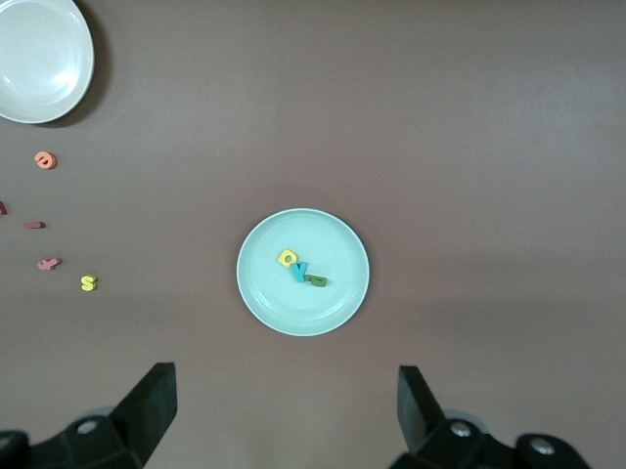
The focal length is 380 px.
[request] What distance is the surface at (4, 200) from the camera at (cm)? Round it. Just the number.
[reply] 59
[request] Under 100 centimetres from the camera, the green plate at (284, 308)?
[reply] yes
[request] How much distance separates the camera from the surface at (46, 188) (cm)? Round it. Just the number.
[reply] 59
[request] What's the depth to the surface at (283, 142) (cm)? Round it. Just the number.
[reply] 56
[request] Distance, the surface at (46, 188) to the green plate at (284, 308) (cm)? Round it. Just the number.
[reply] 42
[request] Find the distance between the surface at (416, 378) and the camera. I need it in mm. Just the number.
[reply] 133
